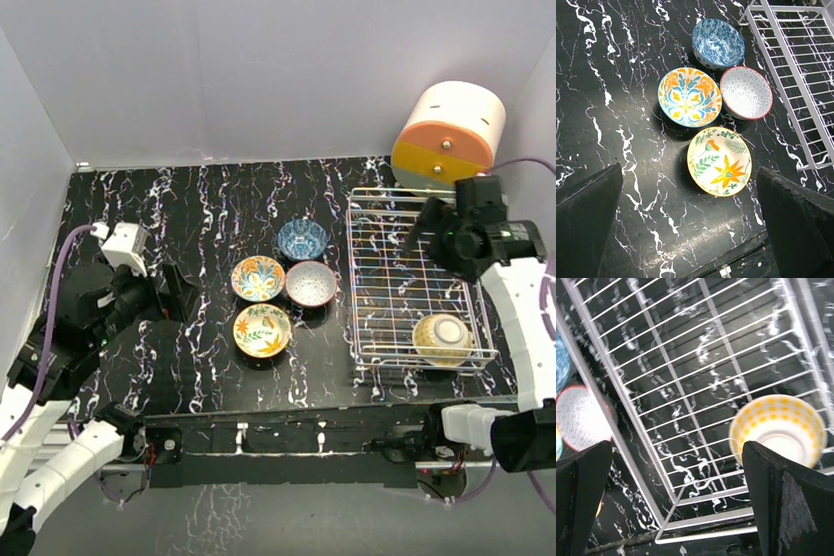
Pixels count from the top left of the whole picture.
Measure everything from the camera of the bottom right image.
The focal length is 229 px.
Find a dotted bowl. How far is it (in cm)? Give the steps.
Location: (777, 430)
Endpoints: (730, 427), (826, 432)
Apparent size = sqrt((826 - 730)^2 + (432 - 427)^2) = 96 px
Physical size ≈ 11.6 cm
Depth = focal length * physical size / apparent size = 229 * 11.6 / 96 = 27.7 cm
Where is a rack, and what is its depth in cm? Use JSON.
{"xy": [678, 376], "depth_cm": 36.9}
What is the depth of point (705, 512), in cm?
42.8
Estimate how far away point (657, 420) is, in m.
0.40
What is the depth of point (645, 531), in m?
0.48
